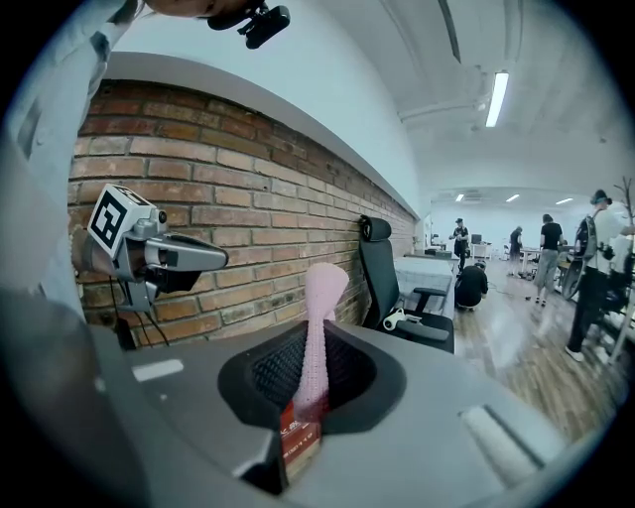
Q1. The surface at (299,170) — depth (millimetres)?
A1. 574

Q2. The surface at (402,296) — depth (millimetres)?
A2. 1109

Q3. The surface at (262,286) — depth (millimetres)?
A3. 481

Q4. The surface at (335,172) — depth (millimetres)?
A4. 760

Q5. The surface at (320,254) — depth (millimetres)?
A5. 693

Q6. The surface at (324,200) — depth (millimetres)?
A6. 702

